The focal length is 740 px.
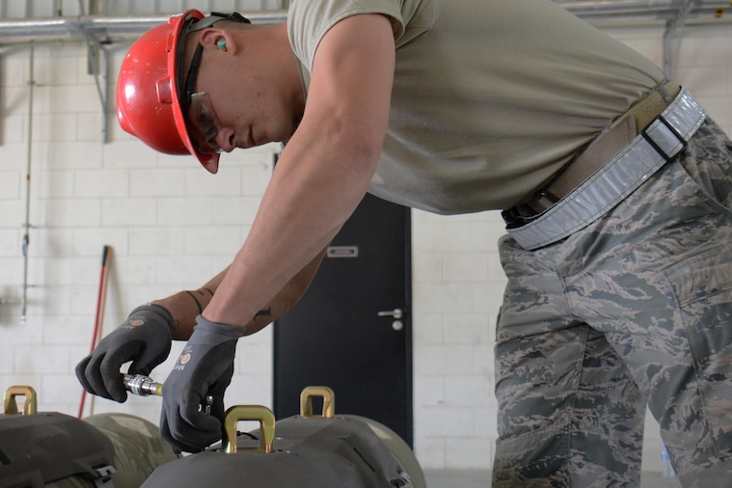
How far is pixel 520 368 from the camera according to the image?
4.82ft

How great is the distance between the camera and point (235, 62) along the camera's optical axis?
4.11ft

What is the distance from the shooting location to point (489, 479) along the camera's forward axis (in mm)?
4124

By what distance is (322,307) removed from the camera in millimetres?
4608

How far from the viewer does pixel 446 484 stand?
4.06 m

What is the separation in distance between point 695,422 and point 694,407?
2cm

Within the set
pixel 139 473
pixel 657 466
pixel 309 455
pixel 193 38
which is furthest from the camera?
pixel 657 466

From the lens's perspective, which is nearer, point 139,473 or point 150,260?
point 139,473

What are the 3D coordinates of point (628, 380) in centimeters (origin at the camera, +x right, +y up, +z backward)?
(51, -27, -147)

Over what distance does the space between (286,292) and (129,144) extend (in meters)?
3.51

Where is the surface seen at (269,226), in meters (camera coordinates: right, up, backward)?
(-0.12, 0.02, -0.93)

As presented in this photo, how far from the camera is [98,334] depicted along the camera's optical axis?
15.0 ft

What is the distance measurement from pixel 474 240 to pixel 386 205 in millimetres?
589

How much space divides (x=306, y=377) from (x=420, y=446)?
805 millimetres

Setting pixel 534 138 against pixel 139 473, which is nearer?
pixel 534 138

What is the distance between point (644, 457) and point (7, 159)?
14.2 ft

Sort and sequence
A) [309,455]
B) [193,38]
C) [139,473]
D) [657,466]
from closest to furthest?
[309,455] < [193,38] < [139,473] < [657,466]

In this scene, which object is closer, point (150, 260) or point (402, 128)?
point (402, 128)

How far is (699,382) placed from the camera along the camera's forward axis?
1147 millimetres

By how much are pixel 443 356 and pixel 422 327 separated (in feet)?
0.70

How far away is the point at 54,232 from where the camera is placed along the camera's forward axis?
4.66 metres

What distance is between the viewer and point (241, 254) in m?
0.95

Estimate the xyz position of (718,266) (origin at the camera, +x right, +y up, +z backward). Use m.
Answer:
(0.53, -0.03, -1.14)
